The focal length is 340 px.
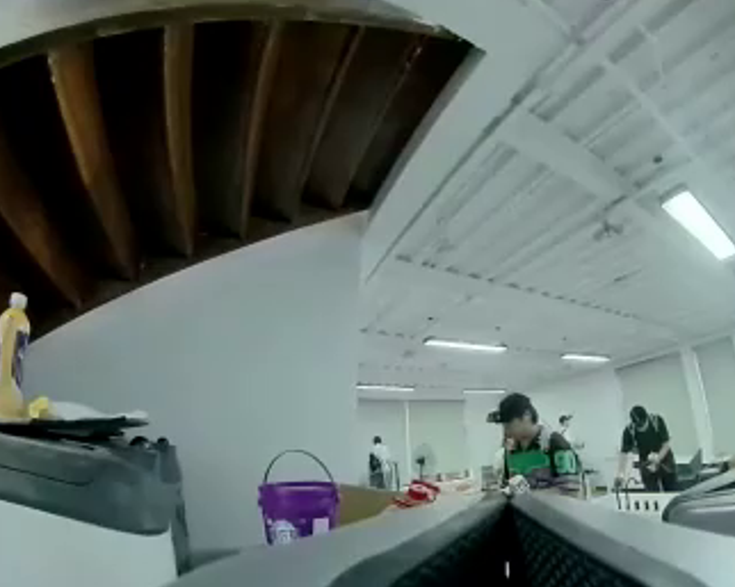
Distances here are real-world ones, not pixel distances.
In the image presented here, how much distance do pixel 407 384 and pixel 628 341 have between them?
3.367 metres

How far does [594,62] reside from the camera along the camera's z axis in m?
0.949

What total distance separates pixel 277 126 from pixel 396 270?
5.911 feet

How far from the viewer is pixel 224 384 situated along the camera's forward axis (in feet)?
5.390

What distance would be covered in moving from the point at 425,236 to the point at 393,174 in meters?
0.845

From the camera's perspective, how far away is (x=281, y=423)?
1661 millimetres

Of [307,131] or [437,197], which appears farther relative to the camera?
[437,197]

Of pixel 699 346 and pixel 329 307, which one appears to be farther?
pixel 699 346

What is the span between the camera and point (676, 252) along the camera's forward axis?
7.205 feet

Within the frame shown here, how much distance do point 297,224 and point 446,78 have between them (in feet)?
3.544

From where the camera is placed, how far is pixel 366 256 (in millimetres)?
2521

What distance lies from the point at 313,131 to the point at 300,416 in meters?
1.270

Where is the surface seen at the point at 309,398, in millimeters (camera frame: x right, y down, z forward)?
(-305, 513, 1750)

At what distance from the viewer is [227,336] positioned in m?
1.720

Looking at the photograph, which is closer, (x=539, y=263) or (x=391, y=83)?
(x=391, y=83)

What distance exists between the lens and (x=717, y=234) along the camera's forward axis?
148.7 cm

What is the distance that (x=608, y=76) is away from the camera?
4.031 feet

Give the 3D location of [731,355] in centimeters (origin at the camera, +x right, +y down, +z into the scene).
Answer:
(483.1, 77.3, 289.5)

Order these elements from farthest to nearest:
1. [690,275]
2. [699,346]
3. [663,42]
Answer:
[699,346] > [690,275] > [663,42]

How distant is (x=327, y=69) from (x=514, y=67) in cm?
67.7

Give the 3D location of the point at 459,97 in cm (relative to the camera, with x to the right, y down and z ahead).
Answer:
(32.4, -80.9, 129.7)

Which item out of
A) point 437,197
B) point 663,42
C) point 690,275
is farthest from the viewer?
point 690,275

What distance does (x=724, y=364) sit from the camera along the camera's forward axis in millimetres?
2968
